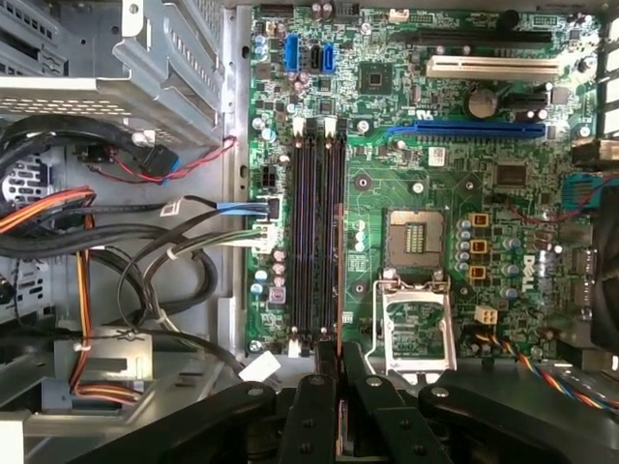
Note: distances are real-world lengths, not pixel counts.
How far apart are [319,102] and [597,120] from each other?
0.196 metres

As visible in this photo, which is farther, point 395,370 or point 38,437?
point 395,370

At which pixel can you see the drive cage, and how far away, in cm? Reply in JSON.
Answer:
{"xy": [105, 69], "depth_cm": 27.4}

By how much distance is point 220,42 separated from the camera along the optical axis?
0.256 meters

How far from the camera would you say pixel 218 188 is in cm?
27.9

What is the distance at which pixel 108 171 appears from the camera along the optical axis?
274 mm

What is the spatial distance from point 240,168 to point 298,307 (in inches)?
4.26

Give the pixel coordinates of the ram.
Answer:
(339, 251)

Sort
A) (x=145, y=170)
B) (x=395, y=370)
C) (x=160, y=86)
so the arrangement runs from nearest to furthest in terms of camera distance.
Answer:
(x=160, y=86) < (x=145, y=170) < (x=395, y=370)

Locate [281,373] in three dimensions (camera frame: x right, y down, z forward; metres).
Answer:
(-0.021, 0.102, 0.282)

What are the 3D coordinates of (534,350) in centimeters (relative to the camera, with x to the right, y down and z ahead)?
(16.4, 8.4, 27.7)

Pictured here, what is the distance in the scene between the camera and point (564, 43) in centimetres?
26.3

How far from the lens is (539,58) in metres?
0.263

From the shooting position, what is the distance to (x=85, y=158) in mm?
240

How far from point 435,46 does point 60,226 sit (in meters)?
0.294

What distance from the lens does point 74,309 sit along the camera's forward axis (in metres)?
0.286

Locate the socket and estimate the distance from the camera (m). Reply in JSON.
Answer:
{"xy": [414, 237], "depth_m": 0.270}

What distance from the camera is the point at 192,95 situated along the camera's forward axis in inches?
8.06

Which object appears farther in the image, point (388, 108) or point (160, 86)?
point (388, 108)

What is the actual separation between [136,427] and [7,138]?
15.0 cm
